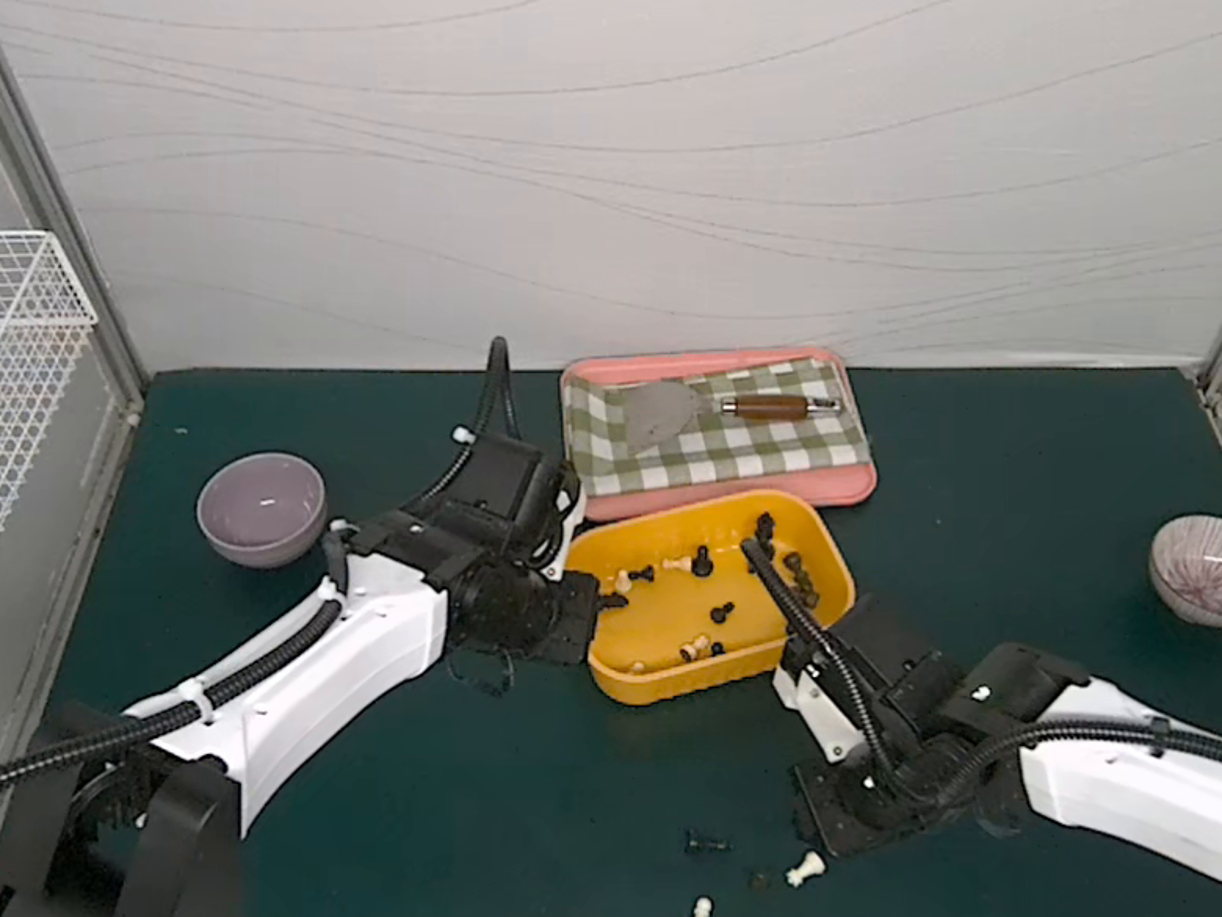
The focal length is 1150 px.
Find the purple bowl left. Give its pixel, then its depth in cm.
(265, 508), 107.8 cm
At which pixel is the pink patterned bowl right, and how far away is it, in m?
(1207, 569), 1.060 m
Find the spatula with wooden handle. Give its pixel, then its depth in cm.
(654, 411), 119.2 cm
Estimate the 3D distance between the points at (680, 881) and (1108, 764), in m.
0.433
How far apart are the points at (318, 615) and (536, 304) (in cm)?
68.0
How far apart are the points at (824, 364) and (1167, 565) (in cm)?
39.6
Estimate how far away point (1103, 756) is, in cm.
55.7
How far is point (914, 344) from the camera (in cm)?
124.7
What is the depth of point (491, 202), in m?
1.099
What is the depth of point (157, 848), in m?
0.455
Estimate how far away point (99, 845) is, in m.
0.518
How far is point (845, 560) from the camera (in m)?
1.010
